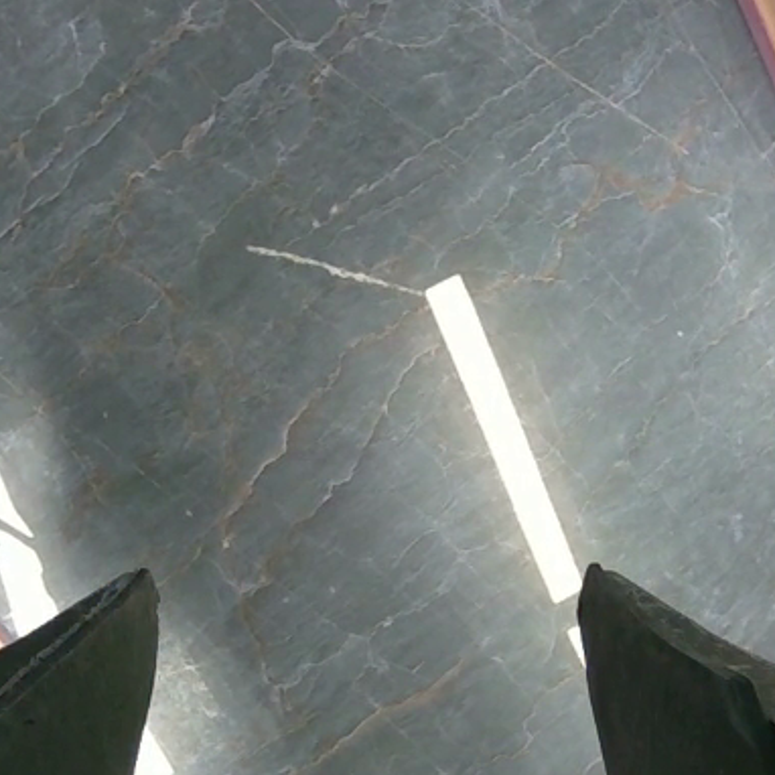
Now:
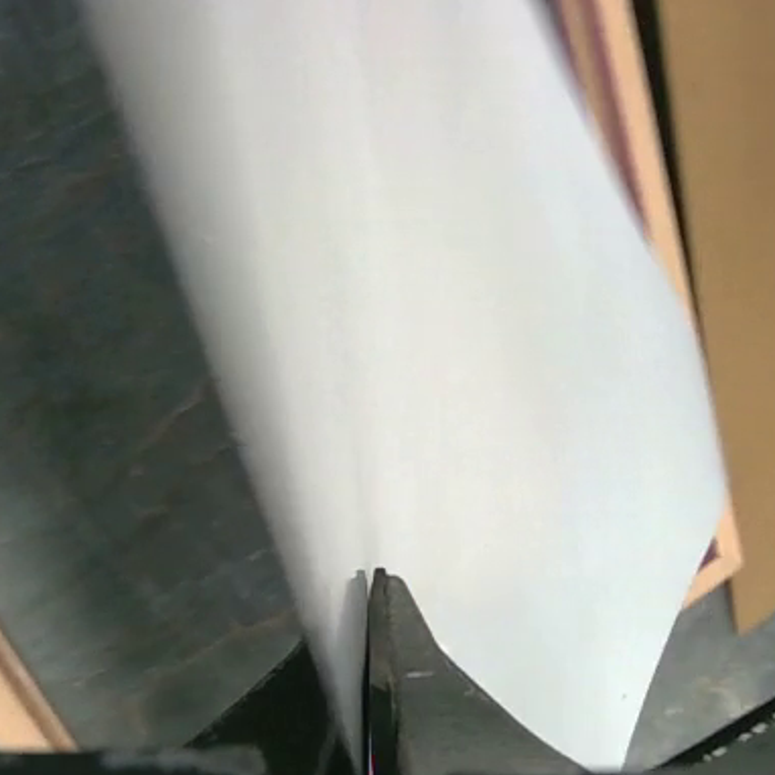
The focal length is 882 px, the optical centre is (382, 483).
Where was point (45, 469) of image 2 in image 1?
[119, 556]
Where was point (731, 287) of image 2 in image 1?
out of view
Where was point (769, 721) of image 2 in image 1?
out of view
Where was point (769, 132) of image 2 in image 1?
out of view
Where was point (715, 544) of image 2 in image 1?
out of view
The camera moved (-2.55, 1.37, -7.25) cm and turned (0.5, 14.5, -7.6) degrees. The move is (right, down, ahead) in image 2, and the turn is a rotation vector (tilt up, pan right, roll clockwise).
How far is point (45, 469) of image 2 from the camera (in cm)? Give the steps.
In image 1: (119, 556)
Lens distortion: small
Without the rotation = (119, 556) rotated by (-0.5, -14.5, 7.6) degrees = (-159, 517)
Disparity in x = -159 - 45 = -204 px
Pixels from centre = -159 - 382 = -541 px
Depth = (focal length · move right - pixels from centre · move ahead) / disparity = (882 · (-2.55) - (-541) · (-7.25)) / (-204) = (-2249.1 - 3922.25) / (-204) = -6171.35 / (-204) = 30.3 cm
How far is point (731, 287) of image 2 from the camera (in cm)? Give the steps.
In image 1: out of view, so can't triangulate
Depth ≈ 41.1 cm
